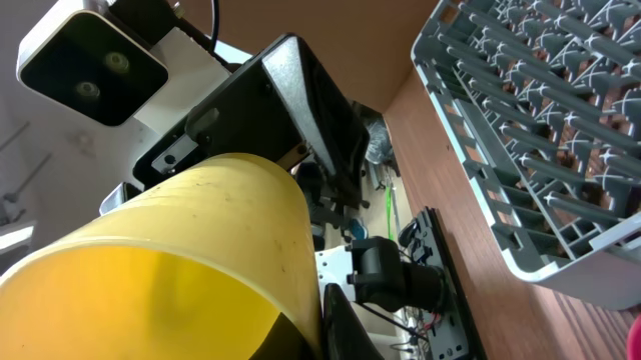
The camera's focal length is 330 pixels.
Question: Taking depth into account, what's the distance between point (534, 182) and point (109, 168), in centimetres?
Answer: 296.2 centimetres.

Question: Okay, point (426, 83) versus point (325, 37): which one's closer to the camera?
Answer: Point (426, 83).

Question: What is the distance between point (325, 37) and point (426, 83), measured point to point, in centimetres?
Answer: 28.4 centimetres.

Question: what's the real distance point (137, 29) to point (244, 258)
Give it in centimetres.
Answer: 12.3 centimetres.

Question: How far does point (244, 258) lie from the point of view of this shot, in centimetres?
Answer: 6.6 centimetres.

